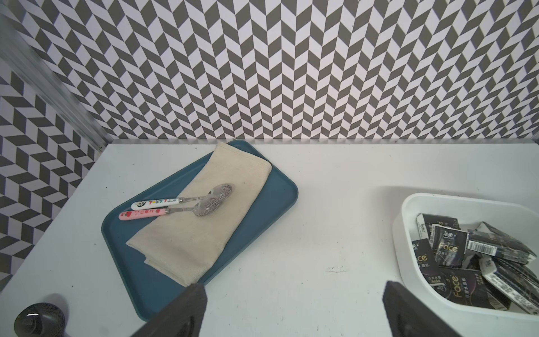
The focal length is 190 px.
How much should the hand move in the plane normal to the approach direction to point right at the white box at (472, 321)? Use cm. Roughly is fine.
28 to the right, then 21 down
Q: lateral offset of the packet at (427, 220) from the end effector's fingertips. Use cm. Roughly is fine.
27 to the right
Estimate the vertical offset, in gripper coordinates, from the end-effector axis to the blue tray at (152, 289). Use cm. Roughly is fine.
19 down
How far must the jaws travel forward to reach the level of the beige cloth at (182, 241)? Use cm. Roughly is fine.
18
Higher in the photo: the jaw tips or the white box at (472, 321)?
the jaw tips
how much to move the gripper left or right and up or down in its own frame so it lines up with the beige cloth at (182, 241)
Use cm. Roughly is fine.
17 to the left, then 15 down
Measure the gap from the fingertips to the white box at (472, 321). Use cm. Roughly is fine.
37
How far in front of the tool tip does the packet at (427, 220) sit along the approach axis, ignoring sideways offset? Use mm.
206
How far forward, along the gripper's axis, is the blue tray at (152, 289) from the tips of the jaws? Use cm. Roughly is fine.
12
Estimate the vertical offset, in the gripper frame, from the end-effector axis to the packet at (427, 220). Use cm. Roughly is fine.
13 down
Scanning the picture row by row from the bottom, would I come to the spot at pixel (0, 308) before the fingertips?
yes
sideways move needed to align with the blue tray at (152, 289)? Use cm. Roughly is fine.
20 to the left
